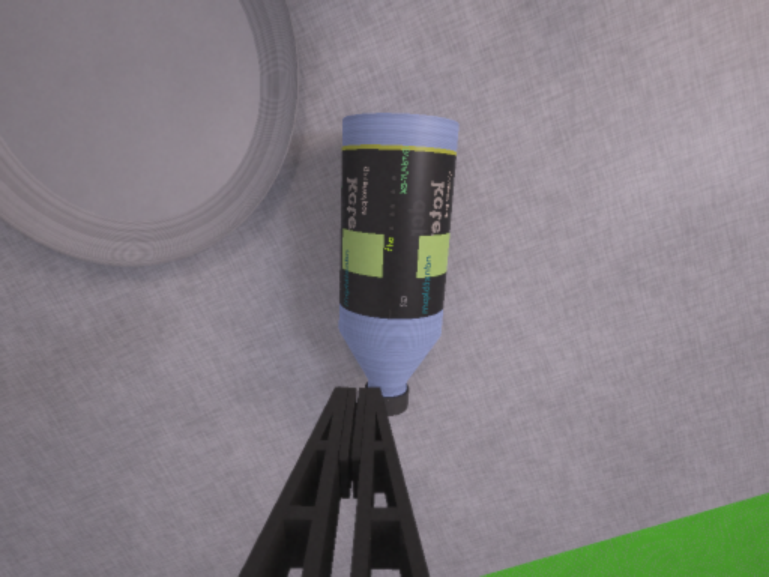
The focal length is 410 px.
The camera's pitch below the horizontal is 75°.
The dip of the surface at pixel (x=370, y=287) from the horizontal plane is 22°.
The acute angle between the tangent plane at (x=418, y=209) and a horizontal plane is 20°.
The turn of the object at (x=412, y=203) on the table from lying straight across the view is 87°.
